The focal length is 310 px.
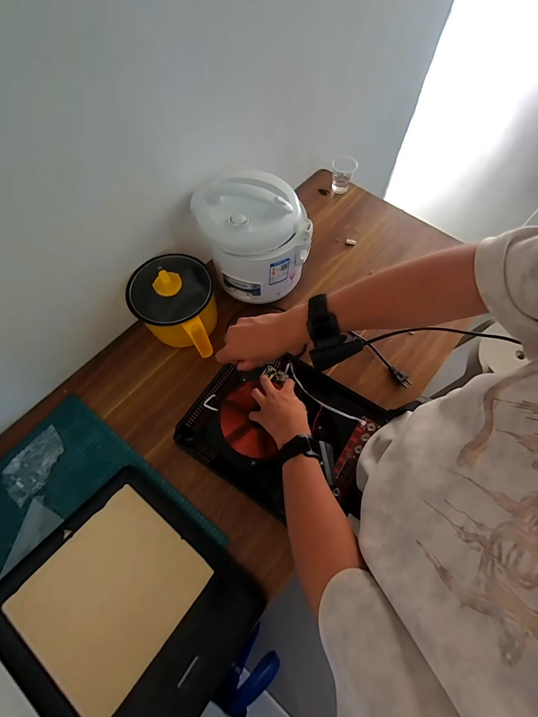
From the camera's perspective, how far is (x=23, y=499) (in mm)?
566

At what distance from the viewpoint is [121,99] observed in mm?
536

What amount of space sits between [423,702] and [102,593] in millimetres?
511

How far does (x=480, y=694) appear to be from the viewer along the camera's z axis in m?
0.157

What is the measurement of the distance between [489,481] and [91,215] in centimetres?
80.7

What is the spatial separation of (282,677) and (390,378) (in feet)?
3.786

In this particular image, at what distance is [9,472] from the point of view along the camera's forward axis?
57.1cm

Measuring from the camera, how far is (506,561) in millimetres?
192

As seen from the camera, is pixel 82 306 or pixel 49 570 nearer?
pixel 49 570

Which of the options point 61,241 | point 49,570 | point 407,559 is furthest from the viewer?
point 61,241

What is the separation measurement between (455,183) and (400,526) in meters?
1.646

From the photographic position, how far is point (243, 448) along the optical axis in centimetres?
56.9

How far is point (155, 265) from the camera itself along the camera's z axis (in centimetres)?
66.7

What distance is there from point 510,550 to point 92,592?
587 millimetres

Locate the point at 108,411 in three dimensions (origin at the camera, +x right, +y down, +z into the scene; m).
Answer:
(-0.342, 0.114, 0.653)

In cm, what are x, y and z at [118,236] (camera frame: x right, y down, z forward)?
(-33.8, -27.4, 68.8)

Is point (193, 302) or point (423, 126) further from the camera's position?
point (423, 126)

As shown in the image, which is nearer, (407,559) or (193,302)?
(407,559)

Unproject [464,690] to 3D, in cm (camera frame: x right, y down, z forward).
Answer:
(10.3, 17.4, 16.1)

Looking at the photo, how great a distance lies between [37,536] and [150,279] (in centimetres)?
53.6

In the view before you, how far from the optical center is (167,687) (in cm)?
49.3

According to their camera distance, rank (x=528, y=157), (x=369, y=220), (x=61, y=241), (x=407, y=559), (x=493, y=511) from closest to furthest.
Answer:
(x=493, y=511) < (x=407, y=559) < (x=61, y=241) < (x=369, y=220) < (x=528, y=157)

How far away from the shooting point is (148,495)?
1.906 feet
